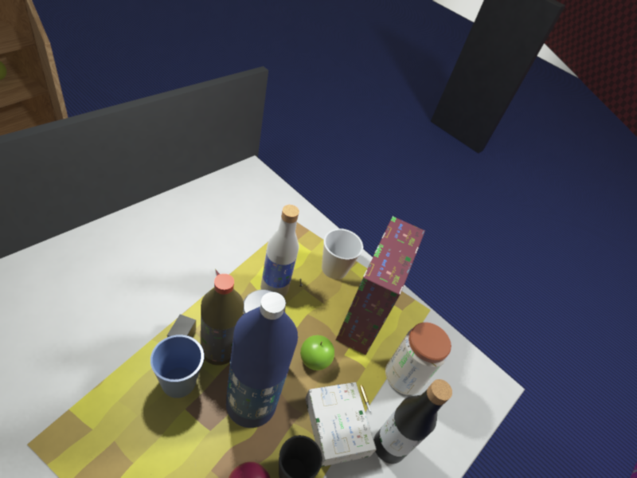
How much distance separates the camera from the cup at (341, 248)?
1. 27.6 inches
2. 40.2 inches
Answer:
2
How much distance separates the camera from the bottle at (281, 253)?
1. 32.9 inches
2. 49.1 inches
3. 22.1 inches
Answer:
1
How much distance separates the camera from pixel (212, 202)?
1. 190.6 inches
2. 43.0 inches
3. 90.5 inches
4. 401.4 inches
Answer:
2
